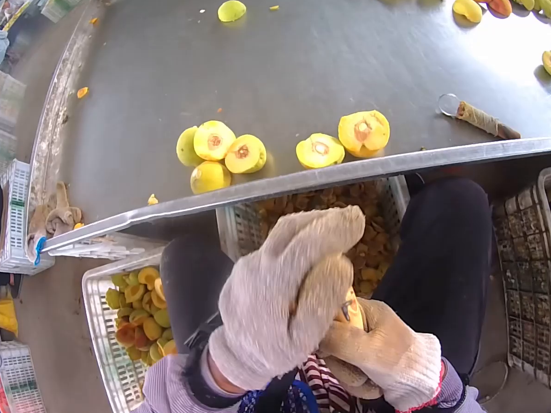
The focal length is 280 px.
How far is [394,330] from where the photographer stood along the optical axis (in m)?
0.190

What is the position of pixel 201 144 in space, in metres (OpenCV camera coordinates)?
(-0.109, -0.091, 0.400)

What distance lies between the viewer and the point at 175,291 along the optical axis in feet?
1.400

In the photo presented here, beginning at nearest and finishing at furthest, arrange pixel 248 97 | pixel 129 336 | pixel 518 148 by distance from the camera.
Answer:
pixel 518 148 < pixel 248 97 < pixel 129 336

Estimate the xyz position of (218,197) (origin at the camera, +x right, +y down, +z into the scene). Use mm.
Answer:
(-75, -11, 365)

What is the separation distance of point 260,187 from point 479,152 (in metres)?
0.290

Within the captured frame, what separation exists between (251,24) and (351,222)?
0.503 metres

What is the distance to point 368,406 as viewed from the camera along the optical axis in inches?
9.64

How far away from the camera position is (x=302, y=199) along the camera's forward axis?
757 millimetres

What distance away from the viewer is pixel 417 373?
6.80 inches

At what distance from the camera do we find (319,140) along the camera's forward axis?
1.207 feet

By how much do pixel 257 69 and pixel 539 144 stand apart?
0.475m

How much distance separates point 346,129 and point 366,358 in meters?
0.279

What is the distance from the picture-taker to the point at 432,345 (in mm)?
190

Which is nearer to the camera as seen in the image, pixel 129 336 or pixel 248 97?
pixel 248 97

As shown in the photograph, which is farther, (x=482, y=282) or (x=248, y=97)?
(x=248, y=97)

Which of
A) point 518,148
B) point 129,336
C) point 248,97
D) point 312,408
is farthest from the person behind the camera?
point 129,336

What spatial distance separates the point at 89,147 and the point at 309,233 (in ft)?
2.009

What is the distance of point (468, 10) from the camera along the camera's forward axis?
0.354 metres

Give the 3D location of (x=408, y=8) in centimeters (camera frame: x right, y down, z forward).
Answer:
(26.0, -39.8, 41.2)

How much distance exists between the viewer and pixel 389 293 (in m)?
0.329

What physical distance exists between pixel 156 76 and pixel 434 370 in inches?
26.35
